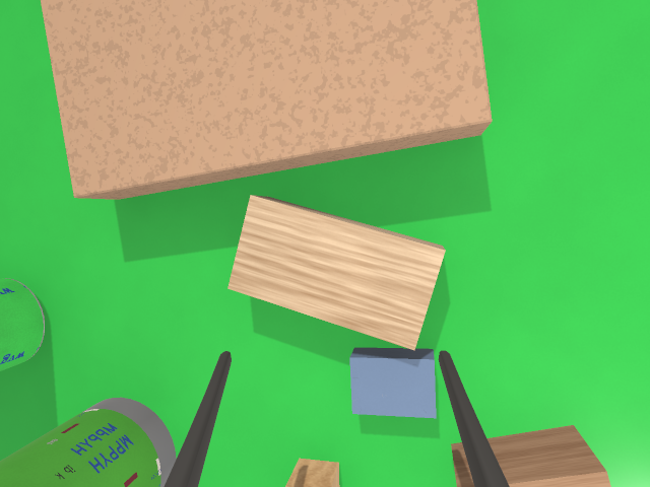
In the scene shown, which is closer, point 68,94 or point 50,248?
point 68,94

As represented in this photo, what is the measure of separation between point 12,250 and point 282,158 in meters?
0.191

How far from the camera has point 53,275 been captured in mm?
257

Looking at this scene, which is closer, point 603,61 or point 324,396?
point 603,61

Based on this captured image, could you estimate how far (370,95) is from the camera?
17.7 cm

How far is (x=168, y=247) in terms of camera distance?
9.42 inches

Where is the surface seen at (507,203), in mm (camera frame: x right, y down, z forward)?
(85, -19, 200)

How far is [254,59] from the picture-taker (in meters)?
0.186

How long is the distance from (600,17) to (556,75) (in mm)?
29

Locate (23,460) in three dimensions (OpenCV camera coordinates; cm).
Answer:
(-13.2, 9.5, 18.9)

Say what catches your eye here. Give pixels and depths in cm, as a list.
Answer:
- block [336, 269]: 19.4 cm
- box [256, 85]: 18.7 cm

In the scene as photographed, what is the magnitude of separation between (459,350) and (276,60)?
0.519 feet

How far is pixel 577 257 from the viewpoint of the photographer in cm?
19.6

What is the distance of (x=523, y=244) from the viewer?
200 millimetres

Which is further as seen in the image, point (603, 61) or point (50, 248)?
point (50, 248)

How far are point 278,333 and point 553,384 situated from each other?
13.5 centimetres

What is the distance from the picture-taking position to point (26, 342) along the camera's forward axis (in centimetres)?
24.6

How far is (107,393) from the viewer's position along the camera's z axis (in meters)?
0.255
